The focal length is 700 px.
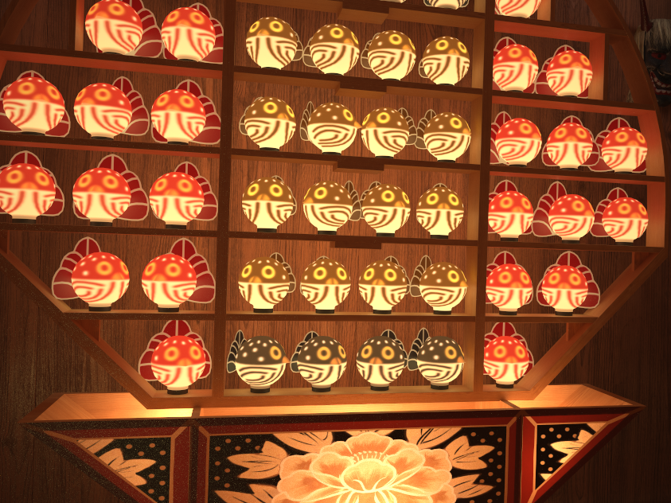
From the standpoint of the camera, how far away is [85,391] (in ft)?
8.09

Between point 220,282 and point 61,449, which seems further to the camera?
point 220,282

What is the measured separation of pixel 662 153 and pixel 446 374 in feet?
3.17

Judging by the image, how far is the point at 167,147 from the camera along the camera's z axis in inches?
74.3

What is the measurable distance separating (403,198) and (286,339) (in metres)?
0.83

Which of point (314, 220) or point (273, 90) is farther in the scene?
point (273, 90)

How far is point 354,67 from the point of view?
259cm

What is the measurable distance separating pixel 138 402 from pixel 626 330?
1871mm

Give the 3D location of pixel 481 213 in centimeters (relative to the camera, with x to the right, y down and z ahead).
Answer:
(42, -11, 201)

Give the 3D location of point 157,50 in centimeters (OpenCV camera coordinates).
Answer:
(-48, -54, 196)

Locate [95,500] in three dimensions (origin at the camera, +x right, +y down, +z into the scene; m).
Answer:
(-0.80, 0.84, 2.47)

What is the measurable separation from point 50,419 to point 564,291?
1430 mm

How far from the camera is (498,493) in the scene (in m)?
1.89

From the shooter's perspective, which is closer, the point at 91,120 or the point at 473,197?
the point at 91,120

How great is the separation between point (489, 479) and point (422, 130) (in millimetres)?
1016

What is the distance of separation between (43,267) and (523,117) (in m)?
1.80

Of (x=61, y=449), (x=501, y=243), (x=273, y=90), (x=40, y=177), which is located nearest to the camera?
(x=61, y=449)

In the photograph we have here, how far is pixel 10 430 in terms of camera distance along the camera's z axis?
244 centimetres

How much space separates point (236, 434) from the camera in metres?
1.79

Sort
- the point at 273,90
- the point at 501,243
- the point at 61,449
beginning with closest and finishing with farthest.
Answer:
the point at 61,449 < the point at 501,243 < the point at 273,90

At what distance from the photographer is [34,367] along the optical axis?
244 centimetres

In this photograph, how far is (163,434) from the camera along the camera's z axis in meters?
1.77

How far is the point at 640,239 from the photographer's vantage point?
276 centimetres
